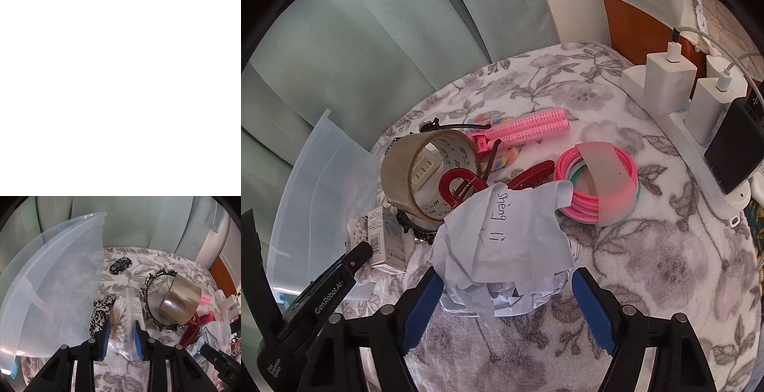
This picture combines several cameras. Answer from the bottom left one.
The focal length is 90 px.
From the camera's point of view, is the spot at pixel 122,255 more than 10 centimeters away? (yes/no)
Yes
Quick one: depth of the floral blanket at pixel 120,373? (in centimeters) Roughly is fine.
Approximately 12 centimeters.
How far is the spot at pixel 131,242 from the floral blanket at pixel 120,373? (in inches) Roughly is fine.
Looks like 15 inches.
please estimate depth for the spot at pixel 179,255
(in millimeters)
It's about 296 millimeters away.
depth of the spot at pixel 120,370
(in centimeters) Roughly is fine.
13 centimeters or so.
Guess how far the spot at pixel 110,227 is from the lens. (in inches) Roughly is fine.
9 inches from the camera.
